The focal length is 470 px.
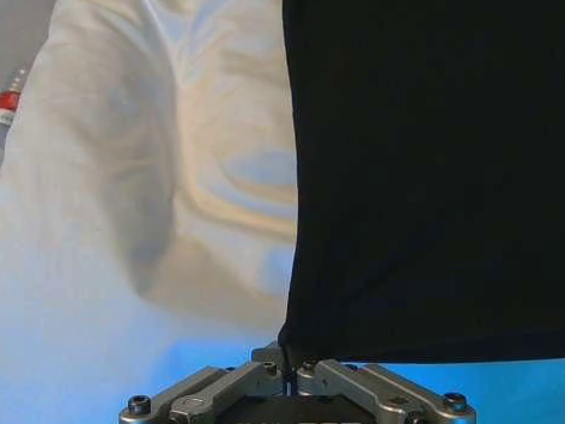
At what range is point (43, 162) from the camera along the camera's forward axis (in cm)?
35.4

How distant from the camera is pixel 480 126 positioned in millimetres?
305

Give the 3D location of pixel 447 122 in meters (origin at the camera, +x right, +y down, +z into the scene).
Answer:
(0.104, -0.056, 0.310)

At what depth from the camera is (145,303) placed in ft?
0.932

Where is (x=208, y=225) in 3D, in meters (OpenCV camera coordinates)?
(-0.054, 0.010, 0.344)

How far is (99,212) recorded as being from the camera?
32.1 centimetres

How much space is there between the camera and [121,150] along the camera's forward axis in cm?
36.7

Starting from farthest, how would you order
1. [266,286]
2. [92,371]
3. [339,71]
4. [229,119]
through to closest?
[229,119] > [339,71] > [266,286] > [92,371]

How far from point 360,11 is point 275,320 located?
0.793 feet

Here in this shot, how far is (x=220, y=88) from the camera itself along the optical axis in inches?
16.06

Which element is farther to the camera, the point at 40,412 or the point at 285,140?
the point at 285,140

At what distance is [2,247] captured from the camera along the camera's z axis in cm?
32.4

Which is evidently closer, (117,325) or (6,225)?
(117,325)

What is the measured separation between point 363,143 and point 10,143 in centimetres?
29.0

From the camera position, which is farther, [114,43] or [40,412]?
[114,43]

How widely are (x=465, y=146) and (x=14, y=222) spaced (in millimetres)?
310

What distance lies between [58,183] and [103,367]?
0.144 m

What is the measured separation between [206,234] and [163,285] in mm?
58

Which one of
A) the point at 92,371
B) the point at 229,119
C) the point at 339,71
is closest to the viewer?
the point at 92,371

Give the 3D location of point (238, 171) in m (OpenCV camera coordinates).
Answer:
(-0.033, -0.030, 0.360)

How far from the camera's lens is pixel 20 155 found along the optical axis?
36.6cm

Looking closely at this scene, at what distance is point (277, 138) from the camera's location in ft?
1.172
